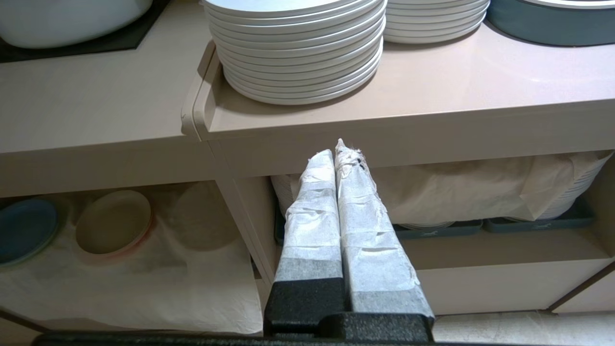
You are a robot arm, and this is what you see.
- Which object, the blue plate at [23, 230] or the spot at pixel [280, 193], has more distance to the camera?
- The blue plate at [23, 230]
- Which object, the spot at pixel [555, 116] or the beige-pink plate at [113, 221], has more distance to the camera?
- The beige-pink plate at [113, 221]
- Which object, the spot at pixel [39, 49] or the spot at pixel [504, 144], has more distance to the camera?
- The spot at pixel [39, 49]
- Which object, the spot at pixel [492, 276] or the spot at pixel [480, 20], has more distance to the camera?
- The spot at pixel [492, 276]
